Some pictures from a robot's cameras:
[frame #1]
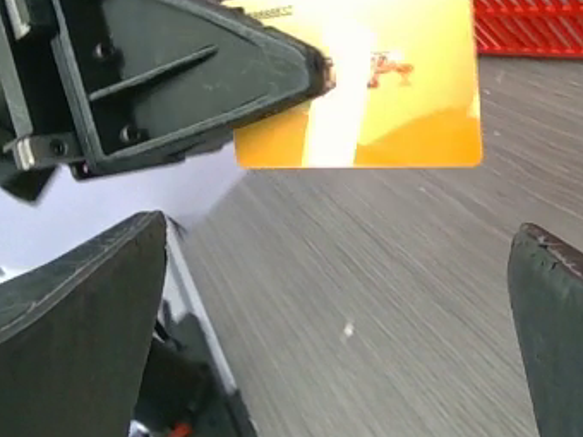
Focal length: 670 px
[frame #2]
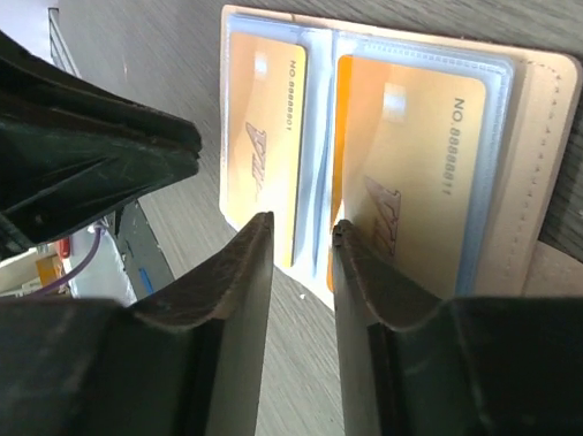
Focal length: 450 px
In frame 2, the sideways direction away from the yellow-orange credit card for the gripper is left.
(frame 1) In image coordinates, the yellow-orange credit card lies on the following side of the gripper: right.
